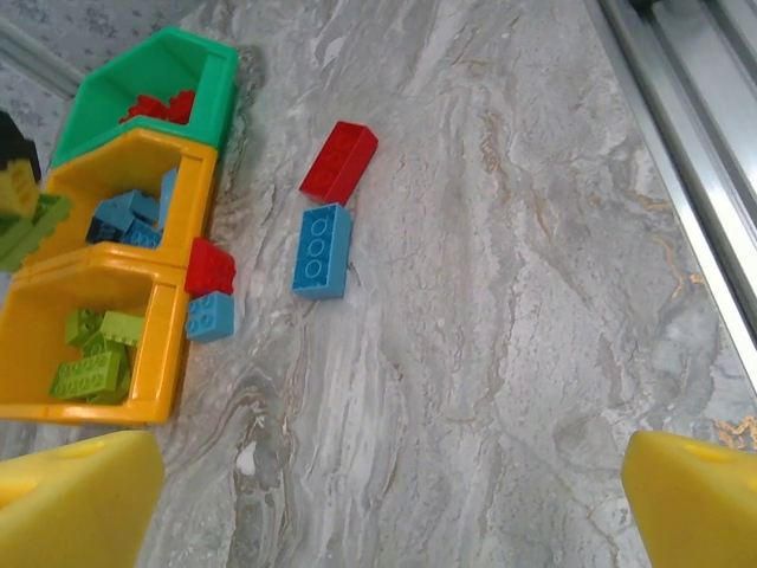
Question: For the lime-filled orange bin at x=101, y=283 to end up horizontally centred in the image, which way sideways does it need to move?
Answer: right

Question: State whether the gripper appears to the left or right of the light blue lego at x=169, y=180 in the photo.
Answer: right

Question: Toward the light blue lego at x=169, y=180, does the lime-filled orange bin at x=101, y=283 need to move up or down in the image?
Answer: up

